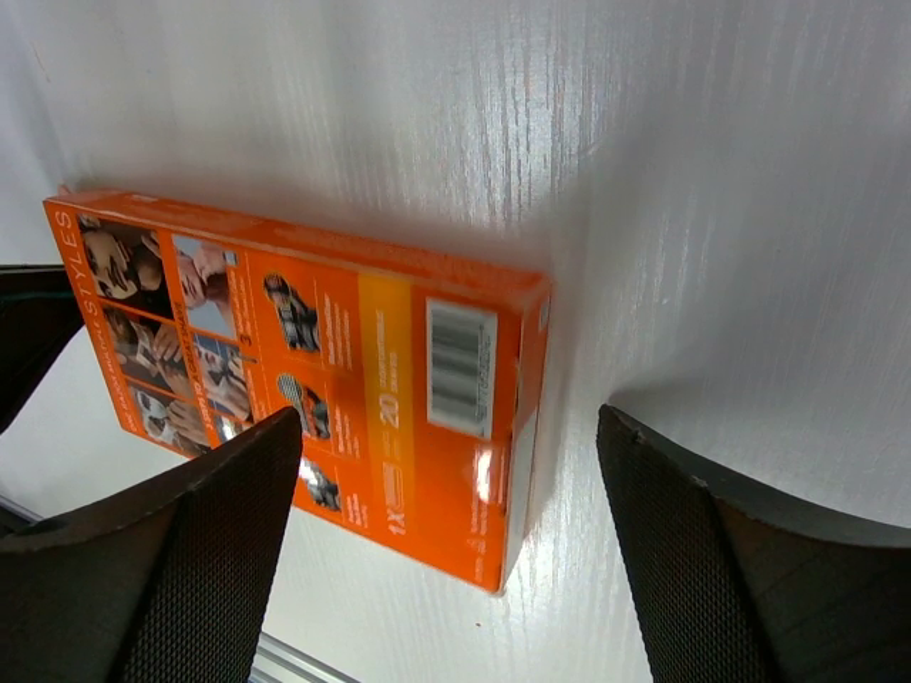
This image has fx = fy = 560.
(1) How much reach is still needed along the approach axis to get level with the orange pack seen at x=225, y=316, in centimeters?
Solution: 3.3 centimeters
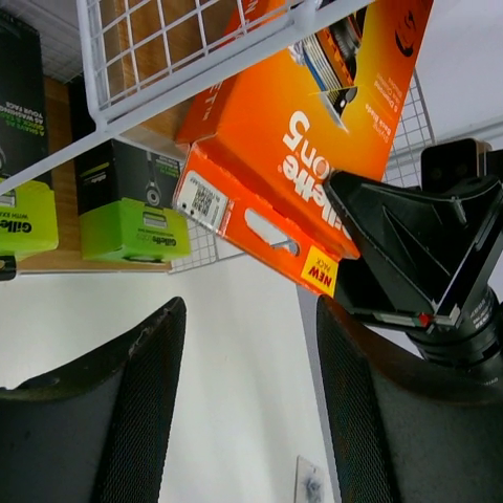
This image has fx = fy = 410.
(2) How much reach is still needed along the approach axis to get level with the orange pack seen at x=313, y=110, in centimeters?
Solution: 7.1 centimeters
